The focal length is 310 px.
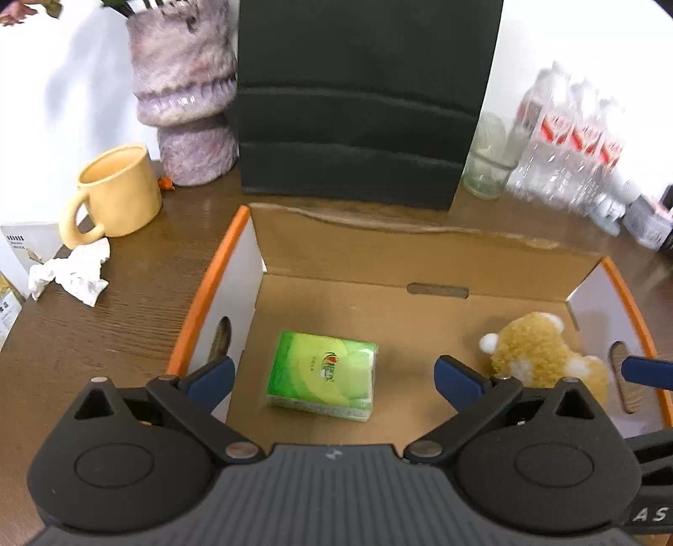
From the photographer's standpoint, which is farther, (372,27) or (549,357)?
(372,27)

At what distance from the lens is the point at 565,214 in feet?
1.33

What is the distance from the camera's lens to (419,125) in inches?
11.55

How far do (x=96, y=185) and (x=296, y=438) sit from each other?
305 mm

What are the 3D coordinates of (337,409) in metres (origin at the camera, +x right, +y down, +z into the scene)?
(0.001, 0.078, 0.182)

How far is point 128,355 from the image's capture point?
0.21 m

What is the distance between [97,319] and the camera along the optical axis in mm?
228

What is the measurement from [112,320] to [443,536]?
0.29 meters

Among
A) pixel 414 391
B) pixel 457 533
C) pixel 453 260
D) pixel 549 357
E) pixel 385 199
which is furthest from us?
pixel 385 199

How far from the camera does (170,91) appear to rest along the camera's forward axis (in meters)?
0.26

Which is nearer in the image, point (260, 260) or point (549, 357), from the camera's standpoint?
point (549, 357)

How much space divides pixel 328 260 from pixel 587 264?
249 millimetres

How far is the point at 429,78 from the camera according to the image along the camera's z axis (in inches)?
9.99

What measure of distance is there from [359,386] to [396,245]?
4.35 inches

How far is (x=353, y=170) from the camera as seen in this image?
33.8 cm

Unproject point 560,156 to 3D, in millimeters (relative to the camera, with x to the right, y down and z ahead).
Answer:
(331, -185, 347)

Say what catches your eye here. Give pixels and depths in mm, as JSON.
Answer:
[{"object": "crumpled white paper wad", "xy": [70, 273], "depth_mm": 238}, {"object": "toy", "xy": [543, 356], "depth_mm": 171}, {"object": "flat green plastic-wrapped tissue pack", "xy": [322, 380], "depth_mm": 188}, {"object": "wooden table", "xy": [104, 331], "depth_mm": 221}, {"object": "pale yellow ceramic mug", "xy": [114, 195], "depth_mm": 264}]

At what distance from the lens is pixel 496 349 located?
0.20m
